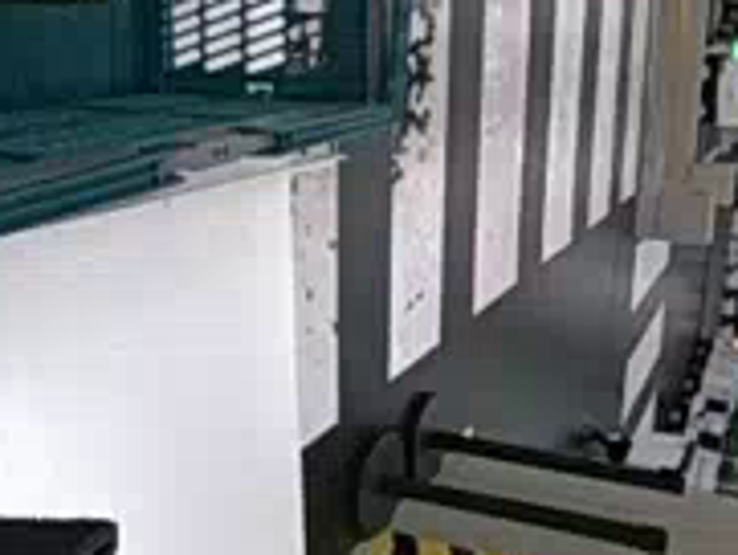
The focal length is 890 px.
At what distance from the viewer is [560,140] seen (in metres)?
4.253

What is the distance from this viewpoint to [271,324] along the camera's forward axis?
67.8 cm

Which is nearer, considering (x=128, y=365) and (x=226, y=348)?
(x=128, y=365)

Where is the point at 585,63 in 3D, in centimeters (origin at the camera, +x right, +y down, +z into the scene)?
(113.0, -111.7, 450.4)

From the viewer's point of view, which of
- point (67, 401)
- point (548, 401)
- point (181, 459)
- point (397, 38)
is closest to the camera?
point (397, 38)

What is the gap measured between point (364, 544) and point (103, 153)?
261.5 cm

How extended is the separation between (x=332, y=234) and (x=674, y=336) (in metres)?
8.344

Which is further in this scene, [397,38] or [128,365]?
[128,365]

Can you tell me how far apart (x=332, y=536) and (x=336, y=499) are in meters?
0.110

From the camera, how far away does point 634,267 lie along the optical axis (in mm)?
6714

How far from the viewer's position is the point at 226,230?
615 millimetres

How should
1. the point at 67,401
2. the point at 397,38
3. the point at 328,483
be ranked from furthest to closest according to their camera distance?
the point at 328,483, the point at 67,401, the point at 397,38

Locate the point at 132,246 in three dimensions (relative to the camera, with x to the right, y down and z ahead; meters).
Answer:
(-0.137, -0.018, 0.534)

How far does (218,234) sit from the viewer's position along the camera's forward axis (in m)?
0.606

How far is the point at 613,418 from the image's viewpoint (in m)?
6.673

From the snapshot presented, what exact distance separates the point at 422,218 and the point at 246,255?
2.242 metres

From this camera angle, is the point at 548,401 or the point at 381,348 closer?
the point at 381,348

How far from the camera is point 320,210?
225.6cm

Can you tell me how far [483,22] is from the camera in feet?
10.196

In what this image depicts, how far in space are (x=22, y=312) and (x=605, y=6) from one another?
15.784 feet

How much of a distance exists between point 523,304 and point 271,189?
346.7cm

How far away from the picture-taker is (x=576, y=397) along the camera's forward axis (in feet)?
17.504

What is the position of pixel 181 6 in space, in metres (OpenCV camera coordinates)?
(-0.104, -0.152, 0.504)
